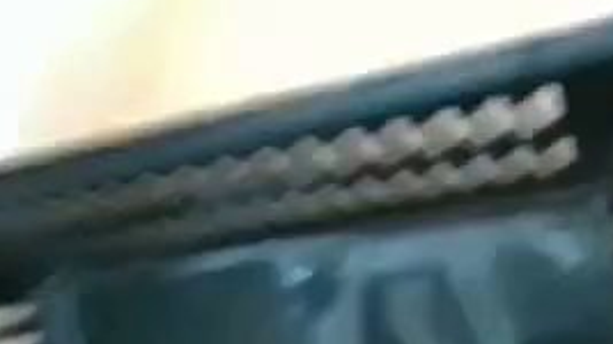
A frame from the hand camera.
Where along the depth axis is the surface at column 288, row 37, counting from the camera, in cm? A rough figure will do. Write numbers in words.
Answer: Fifteen centimetres.
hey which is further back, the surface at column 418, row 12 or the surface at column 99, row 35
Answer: The surface at column 99, row 35.
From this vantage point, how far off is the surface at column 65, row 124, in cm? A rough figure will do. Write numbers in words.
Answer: Seventeen centimetres.
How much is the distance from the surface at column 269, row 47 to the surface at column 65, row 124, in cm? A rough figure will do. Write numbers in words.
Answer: Five centimetres.
